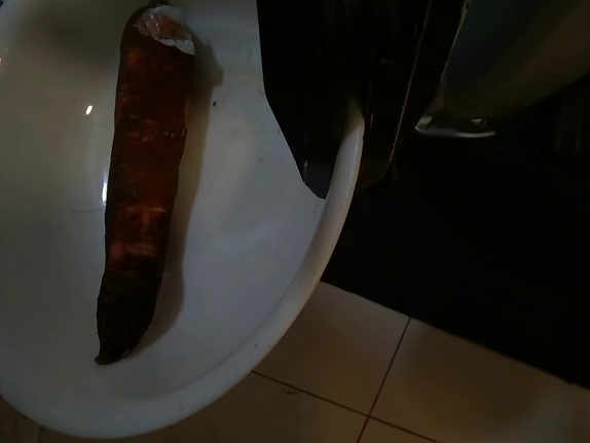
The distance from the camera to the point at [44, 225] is 6.3 inches.
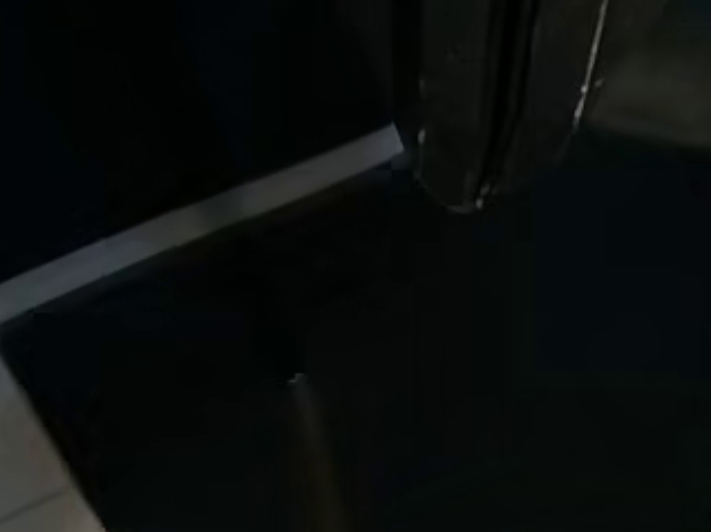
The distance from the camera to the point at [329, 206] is 34.9 inches.
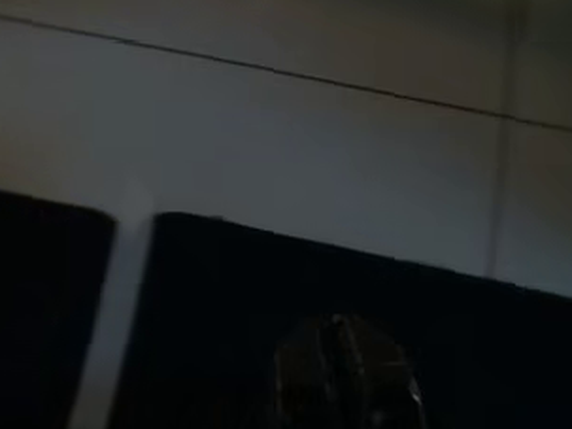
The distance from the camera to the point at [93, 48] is 32.2 inches.
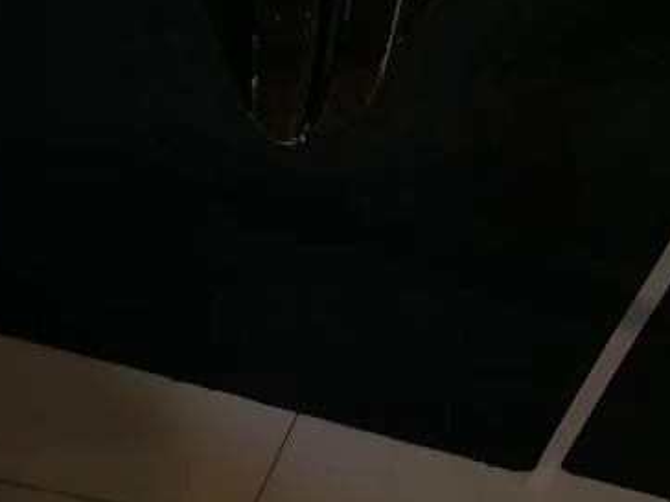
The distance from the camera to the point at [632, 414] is 40.3 inches.
